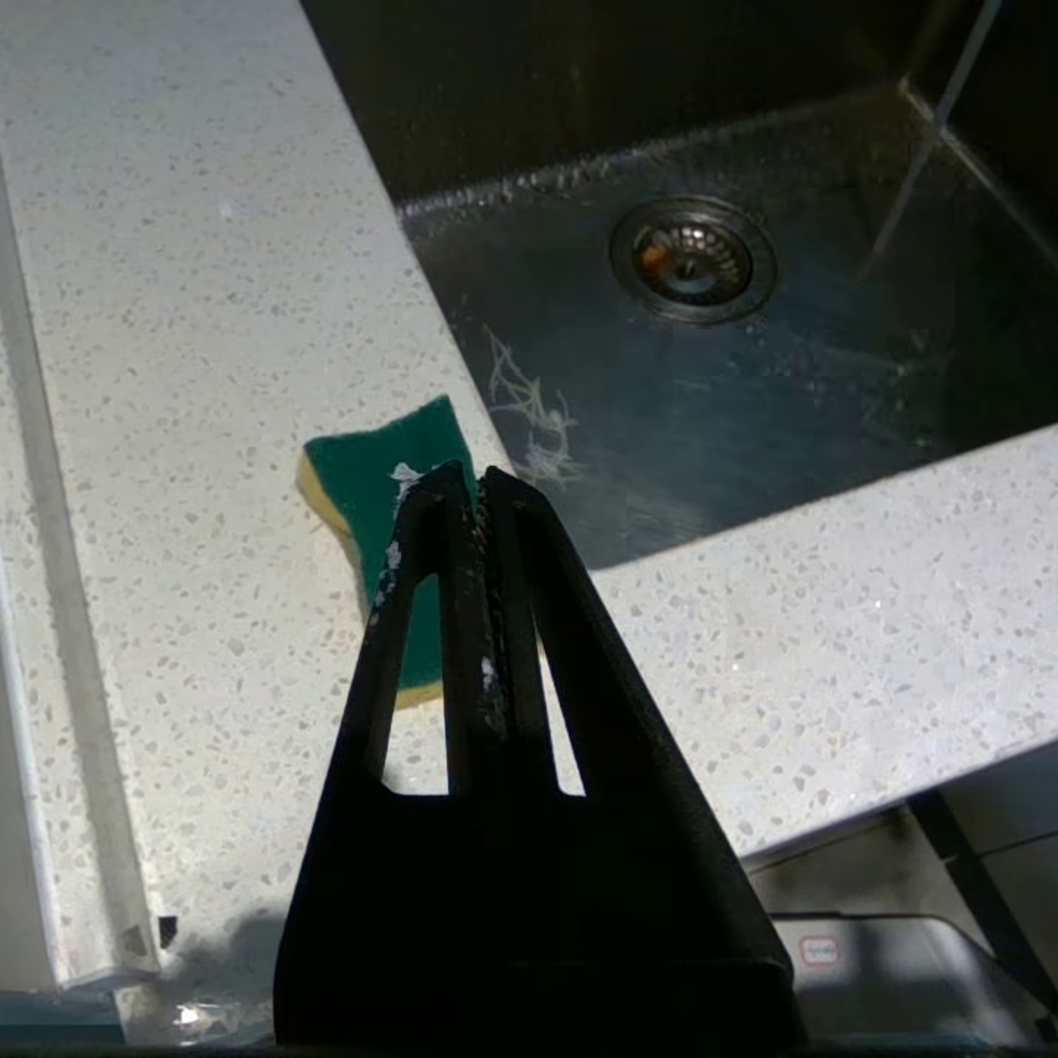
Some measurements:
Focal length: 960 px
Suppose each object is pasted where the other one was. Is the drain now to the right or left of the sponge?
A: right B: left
B
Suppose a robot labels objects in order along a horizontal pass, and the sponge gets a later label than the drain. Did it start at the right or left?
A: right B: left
A
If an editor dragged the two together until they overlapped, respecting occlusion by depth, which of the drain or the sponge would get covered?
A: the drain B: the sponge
A
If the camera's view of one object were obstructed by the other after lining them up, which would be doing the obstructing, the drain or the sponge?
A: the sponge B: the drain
A
